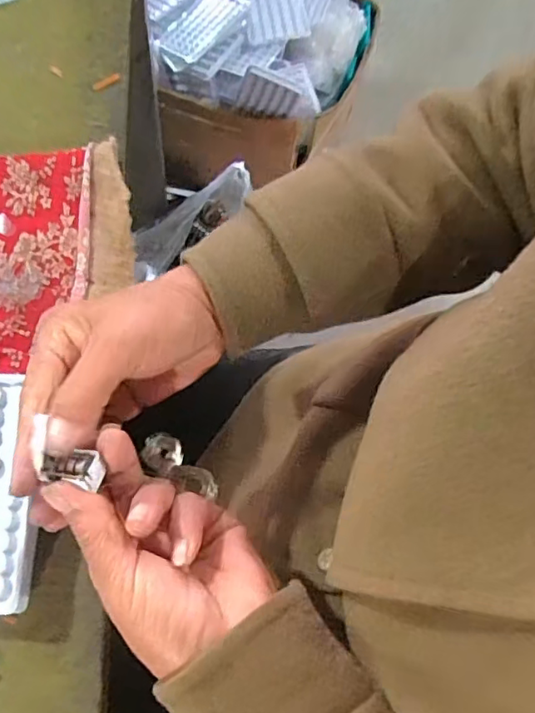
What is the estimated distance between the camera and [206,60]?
0.888 m

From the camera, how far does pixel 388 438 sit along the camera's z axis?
0.772ft

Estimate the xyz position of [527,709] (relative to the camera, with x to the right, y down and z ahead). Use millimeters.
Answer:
(84, 119, 211)

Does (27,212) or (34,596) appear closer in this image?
(34,596)

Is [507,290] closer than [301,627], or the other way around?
[507,290]

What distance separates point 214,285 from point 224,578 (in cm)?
13.8

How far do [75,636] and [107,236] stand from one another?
0.802 feet

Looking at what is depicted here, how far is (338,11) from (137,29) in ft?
1.158

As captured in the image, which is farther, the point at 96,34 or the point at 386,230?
the point at 96,34

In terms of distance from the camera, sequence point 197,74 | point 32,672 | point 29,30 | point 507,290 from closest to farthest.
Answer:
point 507,290
point 32,672
point 29,30
point 197,74

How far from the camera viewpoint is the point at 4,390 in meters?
0.320

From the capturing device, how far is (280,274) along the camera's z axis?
11.76 inches

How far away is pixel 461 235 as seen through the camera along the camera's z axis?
0.320m

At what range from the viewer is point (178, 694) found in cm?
23.3

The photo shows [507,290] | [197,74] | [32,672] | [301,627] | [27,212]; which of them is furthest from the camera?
[197,74]

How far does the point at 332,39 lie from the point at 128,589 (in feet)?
2.969

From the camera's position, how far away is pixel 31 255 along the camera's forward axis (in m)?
0.360

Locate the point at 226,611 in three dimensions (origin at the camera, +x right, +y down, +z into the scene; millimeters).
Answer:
(-20, 111, 250)

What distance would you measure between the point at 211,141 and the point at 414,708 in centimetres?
90.4

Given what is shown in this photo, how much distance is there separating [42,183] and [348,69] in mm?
749

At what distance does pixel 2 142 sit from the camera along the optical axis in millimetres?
406

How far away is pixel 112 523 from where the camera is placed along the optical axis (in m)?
0.252

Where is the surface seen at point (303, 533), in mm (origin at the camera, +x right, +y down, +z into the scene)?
(17, 109, 362)
